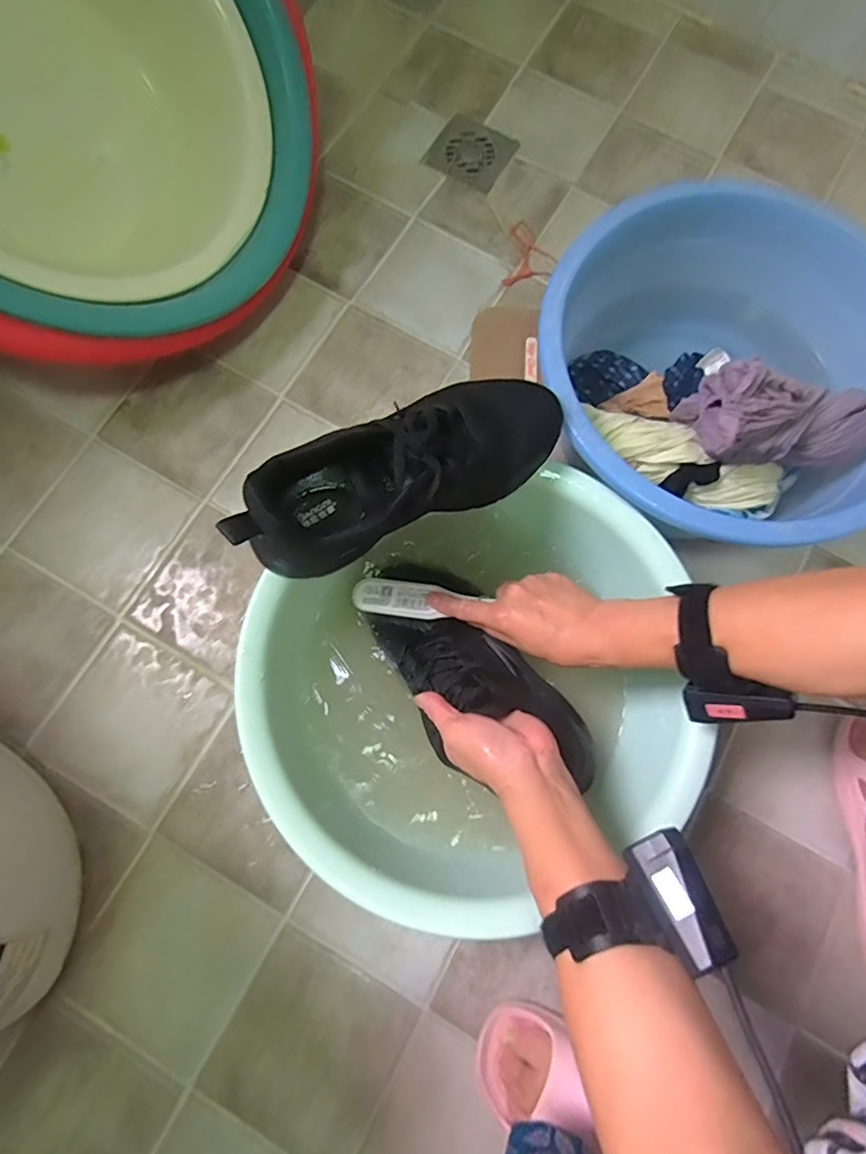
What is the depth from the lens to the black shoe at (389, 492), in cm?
45.6
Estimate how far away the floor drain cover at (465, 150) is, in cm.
77.5
